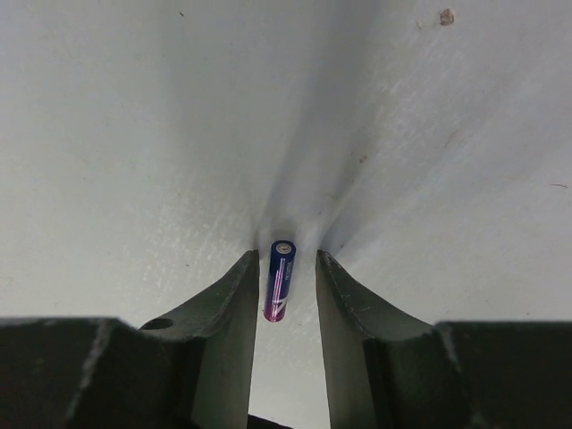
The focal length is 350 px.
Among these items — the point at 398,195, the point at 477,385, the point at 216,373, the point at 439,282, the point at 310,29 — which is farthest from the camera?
the point at 439,282

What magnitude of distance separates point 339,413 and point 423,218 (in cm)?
8.2

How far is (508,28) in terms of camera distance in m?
0.097

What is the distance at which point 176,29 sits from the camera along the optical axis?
102 millimetres

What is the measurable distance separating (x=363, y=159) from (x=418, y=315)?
91 millimetres

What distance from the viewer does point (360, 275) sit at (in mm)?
156

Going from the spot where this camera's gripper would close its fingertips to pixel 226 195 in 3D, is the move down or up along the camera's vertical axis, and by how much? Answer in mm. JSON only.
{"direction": "up", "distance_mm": 25}

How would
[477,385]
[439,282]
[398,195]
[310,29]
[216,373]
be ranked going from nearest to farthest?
[477,385]
[216,373]
[310,29]
[398,195]
[439,282]

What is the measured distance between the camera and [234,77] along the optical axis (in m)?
0.109

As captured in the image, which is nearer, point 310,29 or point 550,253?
point 310,29

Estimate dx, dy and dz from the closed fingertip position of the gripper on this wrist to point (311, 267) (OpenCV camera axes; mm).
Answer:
(11, 6, 6)

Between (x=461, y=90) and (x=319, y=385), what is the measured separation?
0.598 ft

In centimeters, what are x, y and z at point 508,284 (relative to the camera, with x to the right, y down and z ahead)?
(9.7, 3.0, 15.4)

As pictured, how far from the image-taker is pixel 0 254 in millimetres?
165

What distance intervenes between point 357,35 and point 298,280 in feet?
0.336

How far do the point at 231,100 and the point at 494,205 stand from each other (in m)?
0.103

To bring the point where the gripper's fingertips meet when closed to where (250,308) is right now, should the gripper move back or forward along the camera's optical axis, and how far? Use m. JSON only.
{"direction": "back", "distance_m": 0.043}

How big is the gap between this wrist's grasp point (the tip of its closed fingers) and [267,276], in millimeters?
18

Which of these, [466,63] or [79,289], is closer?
[466,63]

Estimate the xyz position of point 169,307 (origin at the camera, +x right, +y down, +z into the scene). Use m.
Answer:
(-0.062, 0.046, 0.179)

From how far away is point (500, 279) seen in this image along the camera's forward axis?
152mm

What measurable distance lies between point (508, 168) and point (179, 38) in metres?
0.117

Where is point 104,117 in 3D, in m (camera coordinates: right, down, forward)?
(-0.064, -0.034, 0.120)

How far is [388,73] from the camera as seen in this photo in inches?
4.16

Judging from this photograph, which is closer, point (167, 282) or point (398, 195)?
point (398, 195)

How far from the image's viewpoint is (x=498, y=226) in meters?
0.136

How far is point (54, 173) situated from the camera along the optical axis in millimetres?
135
